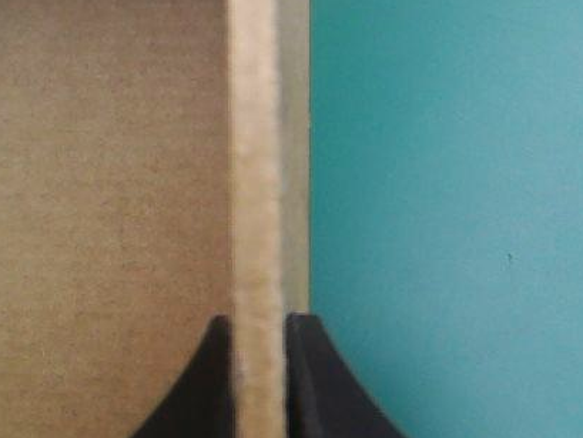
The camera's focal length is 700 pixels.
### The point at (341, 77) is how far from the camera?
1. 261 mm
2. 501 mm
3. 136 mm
2. 501 mm

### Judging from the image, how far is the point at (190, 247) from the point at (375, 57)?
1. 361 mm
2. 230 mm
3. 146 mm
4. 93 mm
1. 361 mm

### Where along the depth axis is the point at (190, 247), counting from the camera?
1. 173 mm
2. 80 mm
1. 173 mm

